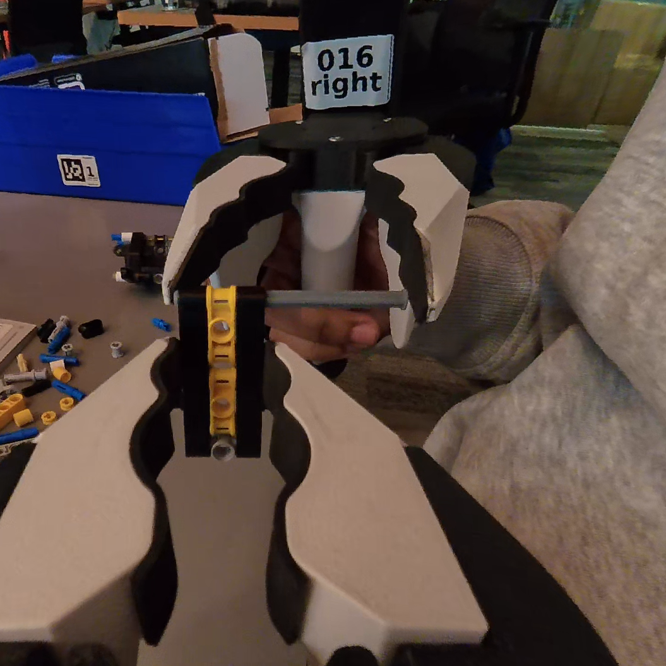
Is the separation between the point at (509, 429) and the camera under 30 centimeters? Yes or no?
Yes.

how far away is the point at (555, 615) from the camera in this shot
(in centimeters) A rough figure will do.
About 7 centimeters from the camera.

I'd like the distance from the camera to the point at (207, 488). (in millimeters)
226 millimeters.

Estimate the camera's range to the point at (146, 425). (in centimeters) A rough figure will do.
9 centimeters.

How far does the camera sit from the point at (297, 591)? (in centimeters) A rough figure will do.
Around 7 centimeters.

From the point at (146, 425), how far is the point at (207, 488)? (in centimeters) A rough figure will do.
Around 15 centimeters.

